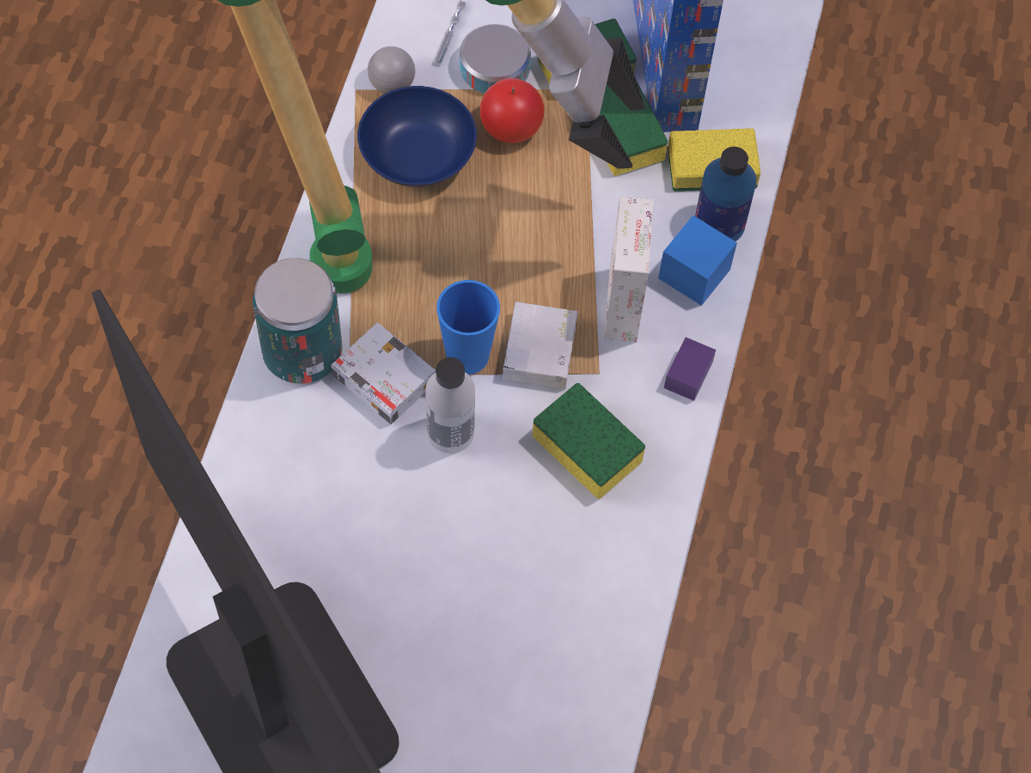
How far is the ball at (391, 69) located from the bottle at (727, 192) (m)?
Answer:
0.43
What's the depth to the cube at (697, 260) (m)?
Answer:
2.16
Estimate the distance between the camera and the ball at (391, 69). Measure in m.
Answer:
2.27
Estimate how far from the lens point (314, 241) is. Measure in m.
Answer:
2.19
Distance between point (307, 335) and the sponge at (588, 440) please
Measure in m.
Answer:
0.32
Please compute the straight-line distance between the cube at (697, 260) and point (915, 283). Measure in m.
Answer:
0.92
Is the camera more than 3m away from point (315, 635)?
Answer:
no
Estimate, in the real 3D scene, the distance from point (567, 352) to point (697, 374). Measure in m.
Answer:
0.14
